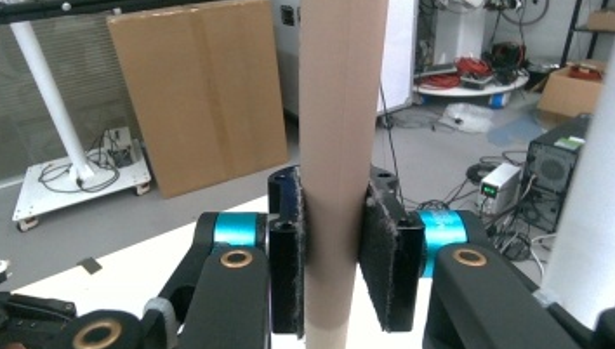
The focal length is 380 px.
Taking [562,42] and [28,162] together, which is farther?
[562,42]

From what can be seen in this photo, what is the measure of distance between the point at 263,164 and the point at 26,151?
1483 millimetres

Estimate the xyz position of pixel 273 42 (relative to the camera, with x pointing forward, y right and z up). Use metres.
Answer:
(1.957, -0.177, 0.681)

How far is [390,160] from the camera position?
2.227 m

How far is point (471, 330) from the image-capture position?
57mm

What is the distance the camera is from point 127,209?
194.9 cm

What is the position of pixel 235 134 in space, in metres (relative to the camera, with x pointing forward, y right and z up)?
(2.063, -0.398, 0.219)

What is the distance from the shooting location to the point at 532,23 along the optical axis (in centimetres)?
313.6

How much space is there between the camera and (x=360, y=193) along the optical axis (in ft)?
0.296

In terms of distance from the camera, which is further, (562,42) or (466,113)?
(562,42)

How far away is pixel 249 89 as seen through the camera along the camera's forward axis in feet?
6.556

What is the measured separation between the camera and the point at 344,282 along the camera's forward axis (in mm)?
106

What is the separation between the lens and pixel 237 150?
210.6 cm

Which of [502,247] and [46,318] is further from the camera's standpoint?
[502,247]

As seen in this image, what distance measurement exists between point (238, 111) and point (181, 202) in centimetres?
57.0

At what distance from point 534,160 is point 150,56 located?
169.0 cm

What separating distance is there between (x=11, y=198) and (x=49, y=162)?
0.985ft

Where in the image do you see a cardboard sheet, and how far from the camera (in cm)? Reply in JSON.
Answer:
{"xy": [198, 87], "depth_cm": 186.5}
